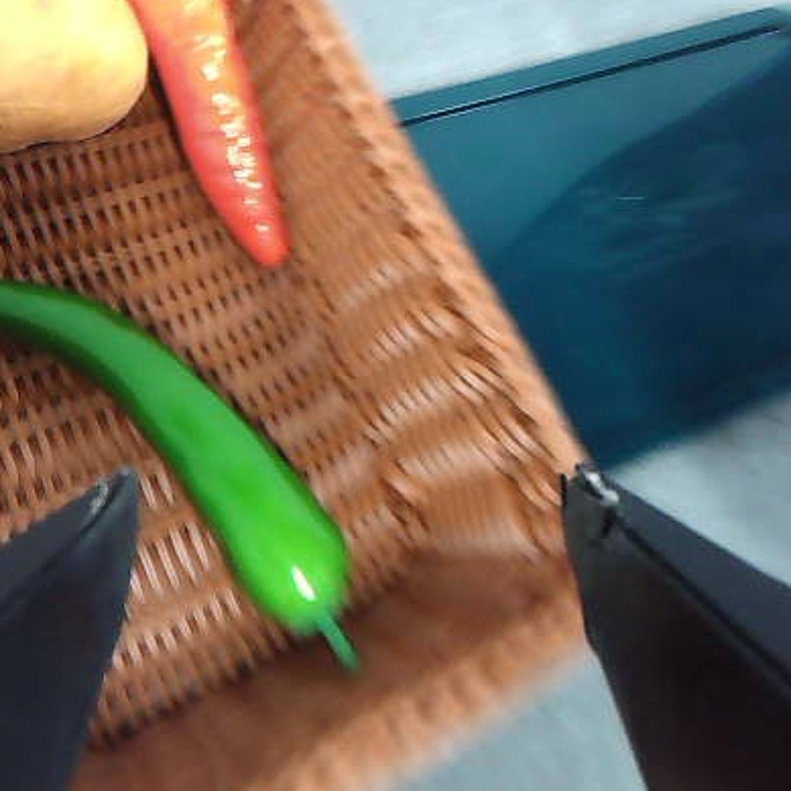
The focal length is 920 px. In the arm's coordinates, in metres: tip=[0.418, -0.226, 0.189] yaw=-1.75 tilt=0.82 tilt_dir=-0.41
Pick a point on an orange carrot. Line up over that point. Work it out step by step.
Orange carrot: at (188, 17)
Where the gripper would land: (228, 625)
Offset right in the image ≈ -0.028 m
Offset up in the image ≈ 0.184 m
Image right, in the arm's axes = (cos(yaw), sin(yaw)) = (cos(-1.75), sin(-1.75)) = (-0.178, -0.984)
Image up, in the arm's axes = (-sin(yaw), cos(yaw)) = (0.984, -0.178)
Move = offset right × image right + offset up × image up = -0.028 × (-0.178, -0.984) + 0.184 × (0.984, -0.178) = (0.186, -0.005) m
Goal = tip + move = (0.418, -0.226) + (0.186, -0.005) = (0.604, -0.231) m
Length of the move = √(0.186² + (-0.005)²) = 0.186 m
Lined up before the move (within 0.02 m)? 0.186 ≥ 0.02, so no
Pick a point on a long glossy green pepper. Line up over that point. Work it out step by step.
Long glossy green pepper: at (147, 409)
Where the gripper would land: (228, 625)
Offset right in the image ≈ -0.029 m
Offset up in the image ≈ 0.056 m
Image right, in the arm's axes = (cos(yaw), sin(yaw)) = (cos(-1.75), sin(-1.75)) = (-0.178, -0.984)
Image up, in the arm's axes = (-sin(yaw), cos(yaw)) = (0.984, -0.178)
Move = offset right × image right + offset up × image up = -0.029 × (-0.178, -0.984) + 0.056 × (0.984, -0.178) = (0.060, 0.019) m
Goal = tip + move = (0.418, -0.226) + (0.060, 0.019) = (0.478, -0.207) m
Length of the move = √(0.060² + 0.019²) = 0.063 m
Lined up before the move (within 0.02 m)? 0.063 ≥ 0.02, so no
